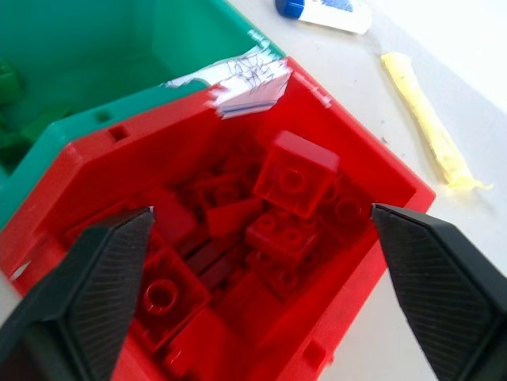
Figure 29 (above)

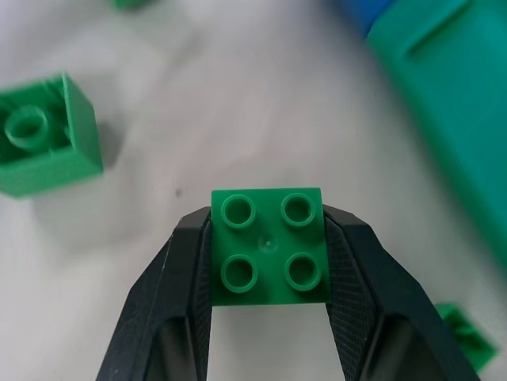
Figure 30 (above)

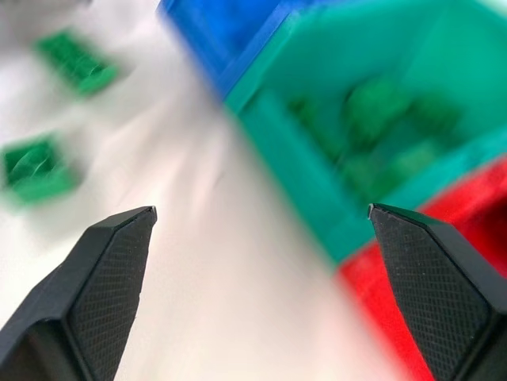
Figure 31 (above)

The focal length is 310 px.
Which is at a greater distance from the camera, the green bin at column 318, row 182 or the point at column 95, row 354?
the green bin at column 318, row 182
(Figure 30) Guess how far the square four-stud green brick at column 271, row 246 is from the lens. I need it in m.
about 0.085 m
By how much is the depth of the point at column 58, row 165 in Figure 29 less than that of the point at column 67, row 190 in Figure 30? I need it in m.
0.025 m
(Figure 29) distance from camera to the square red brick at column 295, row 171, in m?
about 0.159 m
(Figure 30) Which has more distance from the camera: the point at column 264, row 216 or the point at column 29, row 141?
the point at column 29, row 141
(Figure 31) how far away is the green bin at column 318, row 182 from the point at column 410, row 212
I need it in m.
about 0.072 m
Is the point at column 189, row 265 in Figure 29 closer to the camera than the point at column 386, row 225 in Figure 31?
no
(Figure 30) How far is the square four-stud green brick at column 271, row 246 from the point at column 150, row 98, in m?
about 0.096 m
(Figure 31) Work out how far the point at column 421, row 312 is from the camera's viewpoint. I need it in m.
about 0.075 m
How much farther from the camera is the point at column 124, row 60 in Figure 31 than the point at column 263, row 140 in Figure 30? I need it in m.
0.144 m
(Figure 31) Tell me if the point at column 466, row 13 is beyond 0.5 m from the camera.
no
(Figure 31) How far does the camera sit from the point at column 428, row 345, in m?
about 0.072 m
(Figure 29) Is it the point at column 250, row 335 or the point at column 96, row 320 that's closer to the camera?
the point at column 96, row 320
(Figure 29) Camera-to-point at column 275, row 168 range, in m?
about 0.161 m
